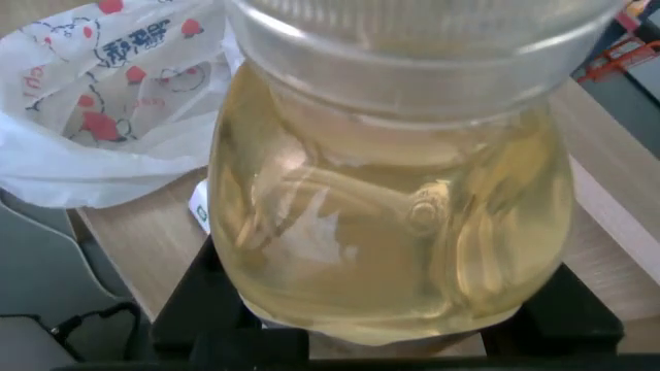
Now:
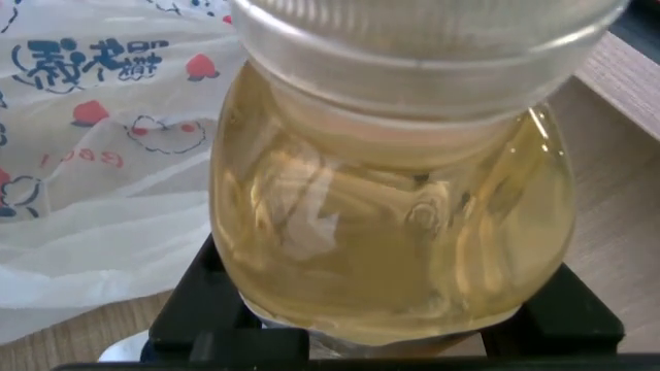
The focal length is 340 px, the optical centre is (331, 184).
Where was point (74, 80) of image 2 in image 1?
[124, 58]
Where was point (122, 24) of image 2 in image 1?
[144, 20]
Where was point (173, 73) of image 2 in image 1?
[174, 36]
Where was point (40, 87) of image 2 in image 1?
[109, 66]
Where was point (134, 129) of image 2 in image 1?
[162, 79]
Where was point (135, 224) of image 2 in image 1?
[184, 136]
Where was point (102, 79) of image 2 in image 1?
[137, 52]
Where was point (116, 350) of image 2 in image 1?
[202, 185]
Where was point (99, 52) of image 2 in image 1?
[134, 38]
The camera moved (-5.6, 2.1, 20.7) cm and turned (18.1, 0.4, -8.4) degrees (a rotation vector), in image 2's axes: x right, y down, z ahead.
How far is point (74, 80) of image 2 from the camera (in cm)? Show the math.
Same point in image 1: (124, 58)
Lens distortion: small
With the camera's turn undone = (124, 58) rotated by (-18.1, -0.4, 8.4) degrees = (148, 144)
Shift in x = 148 - 74 = 74 px
Pixels from centre = 148 - 331 = -183 px
Depth = (focal length × move right - pixels from centre × move ahead) / shift = (340 × (-5.6) - (-183) × 20.7) / 74 = (-1904 - (-3788.1)) / 74 = 1884.1 / 74 = 25.5 cm
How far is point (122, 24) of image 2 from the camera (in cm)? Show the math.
Same point in image 1: (144, 20)
Lens distortion: small
With the camera's turn undone = (144, 20) rotated by (-18.1, -0.4, 8.4) degrees = (176, 115)
Shift in y = 115 - 24 = 91 px
Pixels from centre = 115 - 184 = -69 px
Depth = (focal length × move down - pixels from centre × move ahead) / shift = (340 × 2.1 - (-69) × 20.7) / 91 = (714 - (-1428.3)) / 91 = 2142.3 / 91 = 23.5 cm
